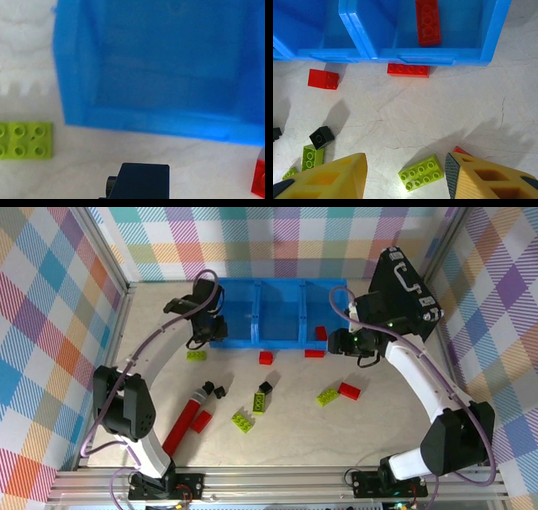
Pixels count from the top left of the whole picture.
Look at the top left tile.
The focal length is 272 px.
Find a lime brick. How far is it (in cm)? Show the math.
Pixel: (11, 139)
Endpoints: (11, 121), (11, 159)
Size in the image = 159 − 121 = 38 px
True size ≈ 3.0 cm
Depth = focal length × true size / size in the image = 272 × 3.0 / 38 = 21.5 cm
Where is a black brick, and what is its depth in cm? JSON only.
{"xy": [139, 192], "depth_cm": 8.8}
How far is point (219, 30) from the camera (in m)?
0.242
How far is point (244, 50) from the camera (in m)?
0.236
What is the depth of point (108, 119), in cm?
18.2
